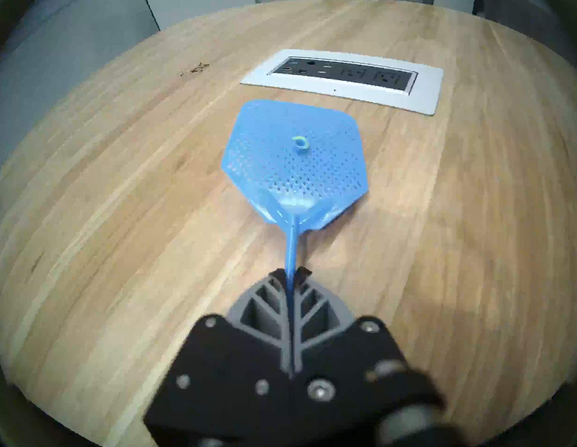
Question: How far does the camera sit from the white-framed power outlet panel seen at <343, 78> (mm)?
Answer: 257 millimeters

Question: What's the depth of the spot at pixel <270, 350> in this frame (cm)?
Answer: 6.9 centimeters

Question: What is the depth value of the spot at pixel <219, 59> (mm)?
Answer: 364 millimeters

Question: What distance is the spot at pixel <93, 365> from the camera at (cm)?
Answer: 12.6 centimeters

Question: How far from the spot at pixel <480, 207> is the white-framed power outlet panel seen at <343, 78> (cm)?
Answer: 21.2 centimeters

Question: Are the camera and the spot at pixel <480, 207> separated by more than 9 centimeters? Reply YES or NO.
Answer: YES

